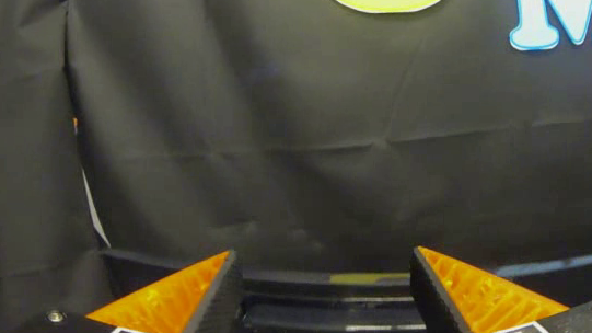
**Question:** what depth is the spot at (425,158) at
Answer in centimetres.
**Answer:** I'd estimate 68.3 cm.

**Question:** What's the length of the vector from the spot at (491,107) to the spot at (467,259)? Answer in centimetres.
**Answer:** They're about 40.2 cm apart.

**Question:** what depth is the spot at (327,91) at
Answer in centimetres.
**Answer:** I'd estimate 64.8 cm.

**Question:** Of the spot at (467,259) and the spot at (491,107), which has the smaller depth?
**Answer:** Looks like the spot at (491,107).

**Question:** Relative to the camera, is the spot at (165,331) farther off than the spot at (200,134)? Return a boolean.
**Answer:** false

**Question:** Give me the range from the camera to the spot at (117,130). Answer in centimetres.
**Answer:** It's roughly 61.0 cm from the lens.

